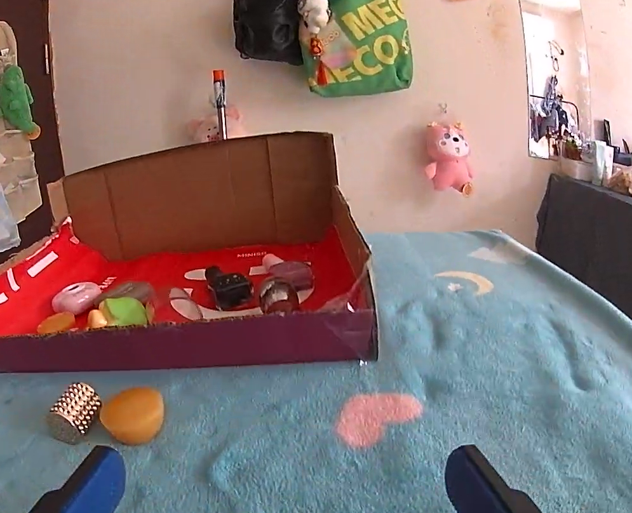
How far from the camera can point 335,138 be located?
127.5 cm

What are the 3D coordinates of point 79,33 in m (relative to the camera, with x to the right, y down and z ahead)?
(-0.870, -0.937, 1.138)

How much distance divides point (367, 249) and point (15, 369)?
288mm

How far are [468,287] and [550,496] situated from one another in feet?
0.790

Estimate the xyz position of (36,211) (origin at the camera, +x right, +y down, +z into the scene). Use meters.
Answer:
(-0.989, -0.216, 1.140)

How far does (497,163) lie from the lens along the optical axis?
4.169 feet

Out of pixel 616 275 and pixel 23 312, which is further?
pixel 616 275

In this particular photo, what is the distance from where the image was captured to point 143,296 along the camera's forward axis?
322 mm

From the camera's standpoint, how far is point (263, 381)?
229 millimetres

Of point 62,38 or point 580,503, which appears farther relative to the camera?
point 62,38

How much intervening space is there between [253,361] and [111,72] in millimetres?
1423

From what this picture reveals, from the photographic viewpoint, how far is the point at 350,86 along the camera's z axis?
3.600ft

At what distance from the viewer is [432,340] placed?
0.264 metres

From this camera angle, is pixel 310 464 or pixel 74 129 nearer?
pixel 310 464

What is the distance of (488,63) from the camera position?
116.1 centimetres

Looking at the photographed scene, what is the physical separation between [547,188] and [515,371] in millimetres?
1345

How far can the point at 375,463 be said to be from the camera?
0.161m

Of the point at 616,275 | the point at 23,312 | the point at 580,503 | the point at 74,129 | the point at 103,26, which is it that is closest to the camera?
the point at 580,503

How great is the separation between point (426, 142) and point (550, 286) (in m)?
1.011

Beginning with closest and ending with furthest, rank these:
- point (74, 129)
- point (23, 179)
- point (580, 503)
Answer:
point (580, 503), point (23, 179), point (74, 129)

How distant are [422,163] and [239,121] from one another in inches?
24.48

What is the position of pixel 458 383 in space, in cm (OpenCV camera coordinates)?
(8.8, 7.3, 21.5)

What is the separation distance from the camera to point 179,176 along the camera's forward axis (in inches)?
17.77
